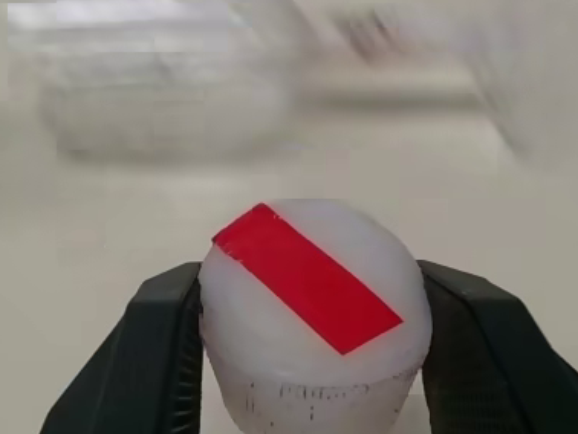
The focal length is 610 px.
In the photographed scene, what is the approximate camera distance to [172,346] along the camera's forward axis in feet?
0.228

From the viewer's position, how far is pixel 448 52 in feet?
0.826

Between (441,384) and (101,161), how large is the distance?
15.3cm

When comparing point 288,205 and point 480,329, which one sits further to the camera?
point 288,205

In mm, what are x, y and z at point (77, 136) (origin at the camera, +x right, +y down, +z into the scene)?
(-76, -29, 210)

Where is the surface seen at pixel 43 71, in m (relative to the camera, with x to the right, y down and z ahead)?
(-0.096, -0.057, 0.229)

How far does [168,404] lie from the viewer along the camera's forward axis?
0.063 metres

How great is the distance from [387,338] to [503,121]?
0.557 feet

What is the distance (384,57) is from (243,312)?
187mm

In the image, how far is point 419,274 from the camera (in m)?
0.091

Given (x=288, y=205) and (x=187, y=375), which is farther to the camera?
(x=288, y=205)

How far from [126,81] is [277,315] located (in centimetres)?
17.1

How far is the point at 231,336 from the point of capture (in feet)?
0.269

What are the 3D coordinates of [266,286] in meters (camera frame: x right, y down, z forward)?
(-0.003, 0.010, 0.083)

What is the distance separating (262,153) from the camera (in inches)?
8.27

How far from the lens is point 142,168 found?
7.97 inches

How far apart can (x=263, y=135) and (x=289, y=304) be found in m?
0.140

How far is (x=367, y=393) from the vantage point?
0.259 ft

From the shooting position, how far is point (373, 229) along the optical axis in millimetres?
93
